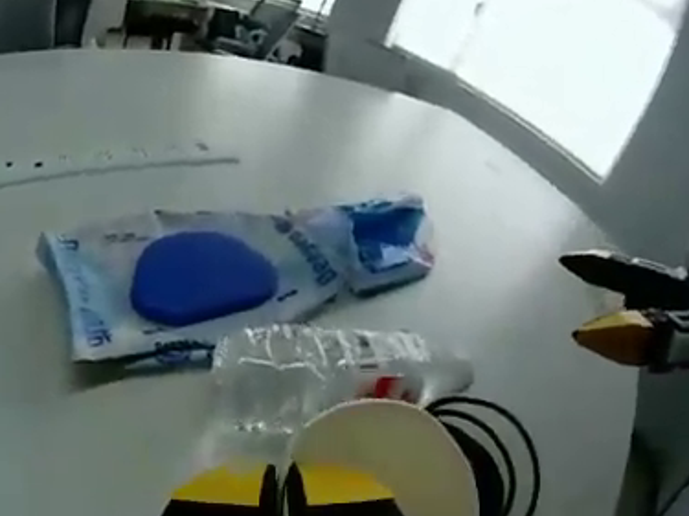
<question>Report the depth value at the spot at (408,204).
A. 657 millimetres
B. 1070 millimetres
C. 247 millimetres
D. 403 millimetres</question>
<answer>D. 403 millimetres</answer>
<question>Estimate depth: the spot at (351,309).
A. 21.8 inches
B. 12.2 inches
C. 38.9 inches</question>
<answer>B. 12.2 inches</answer>
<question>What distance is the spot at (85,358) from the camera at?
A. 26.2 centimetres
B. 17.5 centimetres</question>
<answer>B. 17.5 centimetres</answer>
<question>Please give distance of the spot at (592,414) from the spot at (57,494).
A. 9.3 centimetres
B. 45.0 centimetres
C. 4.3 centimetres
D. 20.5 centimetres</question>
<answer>B. 45.0 centimetres</answer>
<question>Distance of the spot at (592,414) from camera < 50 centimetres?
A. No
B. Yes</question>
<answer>B. Yes</answer>
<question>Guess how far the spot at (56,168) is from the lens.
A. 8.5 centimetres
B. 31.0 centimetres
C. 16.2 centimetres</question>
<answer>B. 31.0 centimetres</answer>
